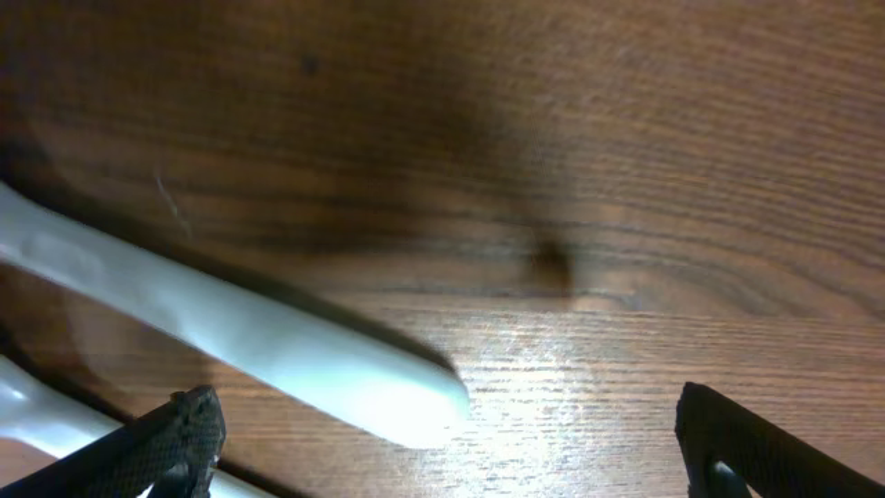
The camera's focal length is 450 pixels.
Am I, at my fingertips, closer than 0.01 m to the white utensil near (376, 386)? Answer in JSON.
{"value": false}
